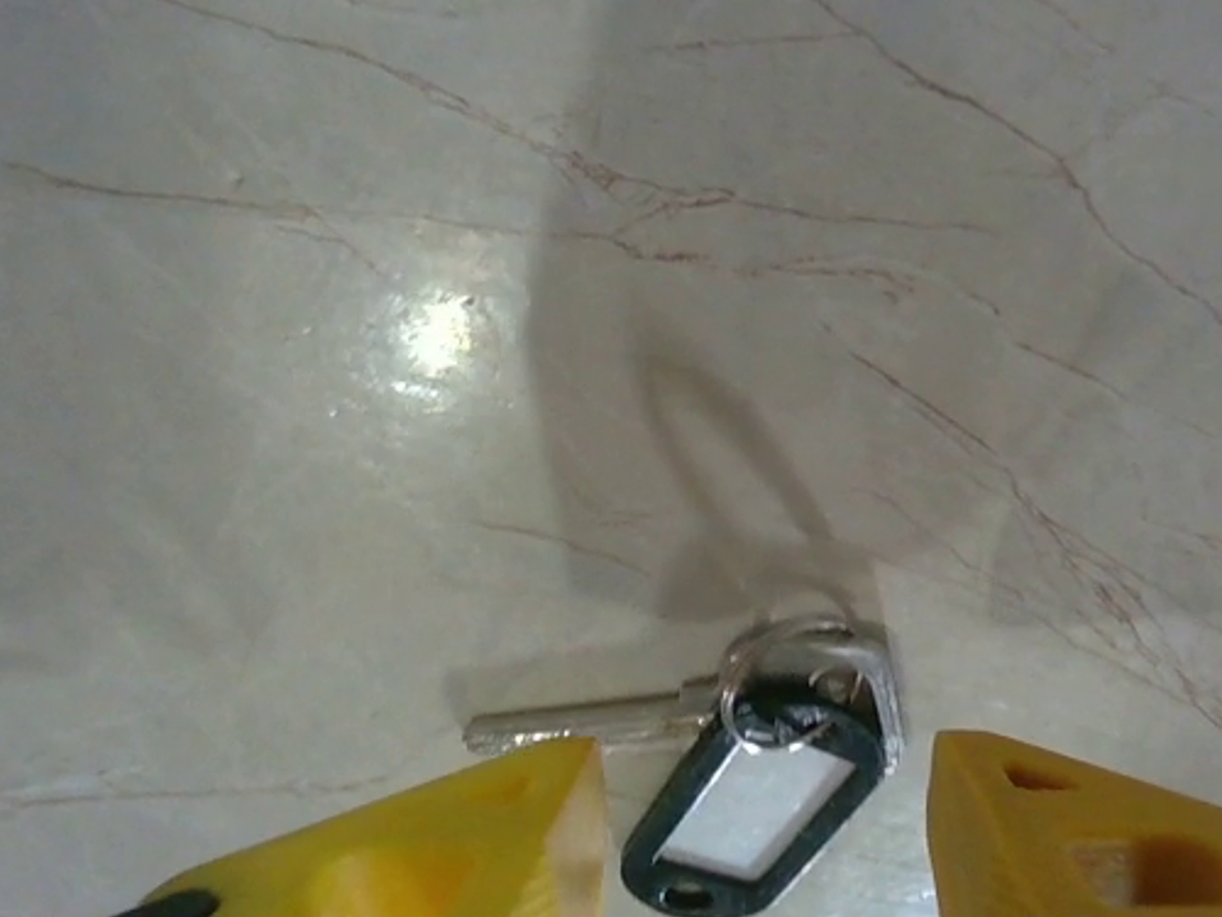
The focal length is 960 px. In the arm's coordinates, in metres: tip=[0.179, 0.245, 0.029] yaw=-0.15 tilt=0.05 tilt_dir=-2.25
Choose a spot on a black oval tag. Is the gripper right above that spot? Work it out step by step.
Black oval tag: pixel (756, 803)
Spot straight below the gripper: (766, 666)
Gap right in the image ≈ -0.001 m
Gap up in the image ≈ -0.025 m
Image right, in the arm's axes = (cos(yaw), sin(yaw)) = (cos(-0.15), sin(-0.15)) = (0.989, -0.149)
Image up, in the arm's axes = (-sin(yaw), cos(yaw)) = (0.149, 0.989)
Move = gap right × image right + gap up × image up = -0.001 × (0.989, -0.149) + (-0.025) × (0.149, 0.989) = (-0.005, -0.025) m
Target = tip + move = (0.179, 0.245) + (-0.005, -0.025) = (0.174, 0.220) m
Length of the move = √((-0.005)² + (-0.025)²) = 0.025 m
Lined up (within 0.02 m)? 0.025 ≥ 0.02, so no
